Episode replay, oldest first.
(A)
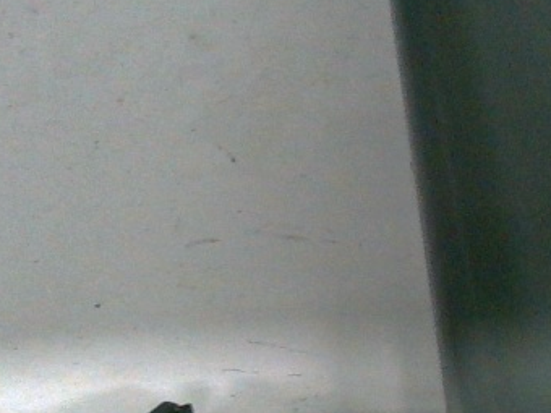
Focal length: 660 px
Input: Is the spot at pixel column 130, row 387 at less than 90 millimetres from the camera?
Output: No
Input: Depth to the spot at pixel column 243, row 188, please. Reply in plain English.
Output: It's roughly 134 millimetres from the lens.
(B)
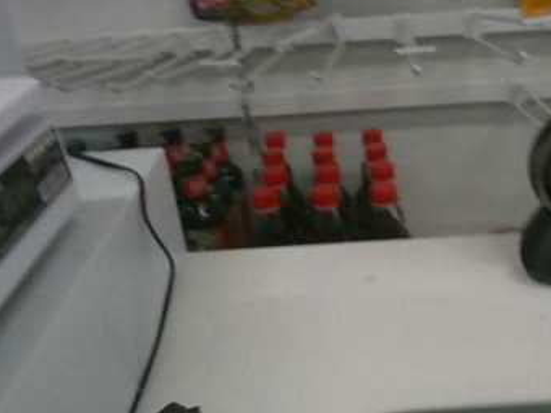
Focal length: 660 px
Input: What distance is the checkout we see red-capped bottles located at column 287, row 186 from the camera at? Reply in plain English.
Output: About 840 millimetres.
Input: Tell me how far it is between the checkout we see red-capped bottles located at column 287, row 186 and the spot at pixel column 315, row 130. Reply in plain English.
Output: It comes to 210 millimetres.
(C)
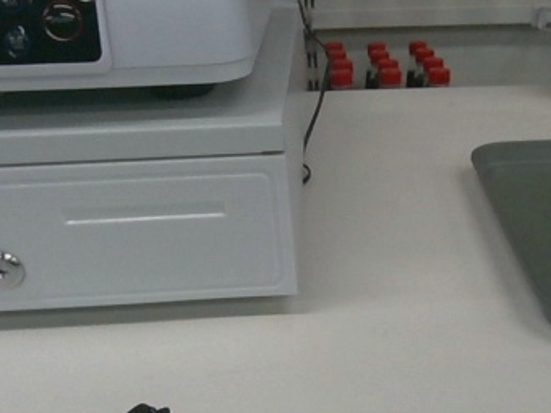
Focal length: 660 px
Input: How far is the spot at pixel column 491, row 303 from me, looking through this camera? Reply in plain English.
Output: Estimated at 357 millimetres.
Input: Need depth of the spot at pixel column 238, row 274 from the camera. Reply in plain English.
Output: Around 352 millimetres.
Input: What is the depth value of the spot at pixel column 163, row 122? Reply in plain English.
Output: About 329 millimetres.
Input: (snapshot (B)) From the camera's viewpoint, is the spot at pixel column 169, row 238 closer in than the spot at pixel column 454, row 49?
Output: Yes
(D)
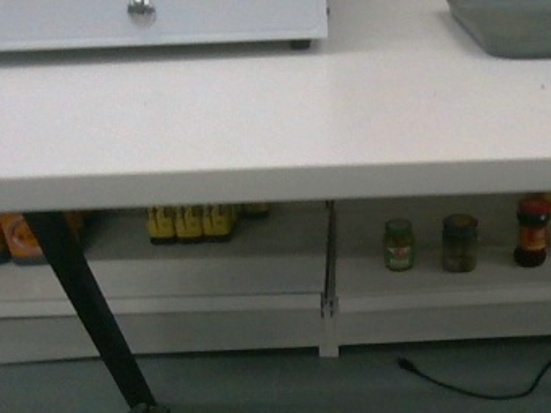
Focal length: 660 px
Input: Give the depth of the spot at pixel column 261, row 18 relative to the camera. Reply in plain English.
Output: Approximately 567 millimetres.
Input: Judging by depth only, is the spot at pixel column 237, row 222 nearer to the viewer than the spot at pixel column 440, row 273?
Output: No
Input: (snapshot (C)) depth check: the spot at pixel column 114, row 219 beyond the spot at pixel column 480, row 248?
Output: No
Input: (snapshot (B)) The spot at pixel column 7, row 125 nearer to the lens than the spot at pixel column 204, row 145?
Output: Yes
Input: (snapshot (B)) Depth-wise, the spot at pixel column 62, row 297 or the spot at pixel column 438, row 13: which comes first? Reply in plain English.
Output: The spot at pixel column 62, row 297, it seems.
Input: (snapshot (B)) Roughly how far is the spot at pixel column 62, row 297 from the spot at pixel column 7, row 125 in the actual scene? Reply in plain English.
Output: Roughly 88 millimetres.
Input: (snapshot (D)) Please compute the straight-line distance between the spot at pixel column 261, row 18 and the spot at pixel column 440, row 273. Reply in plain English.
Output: Roughly 863 millimetres in a straight line.
